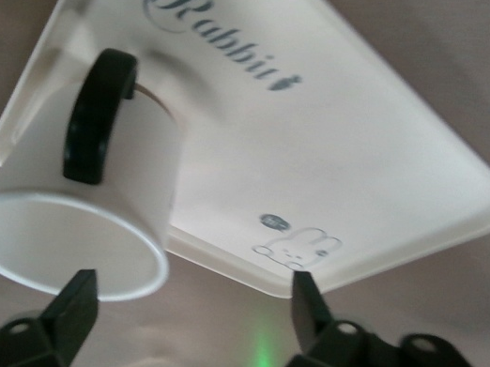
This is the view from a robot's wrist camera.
the cup compared to the tray, nearer ... The cup.
the cup len ... 12 cm.
true width of the cup ... 8 cm.
the cup near 77,199 / the tray near 319,168 distance ... 16 cm.
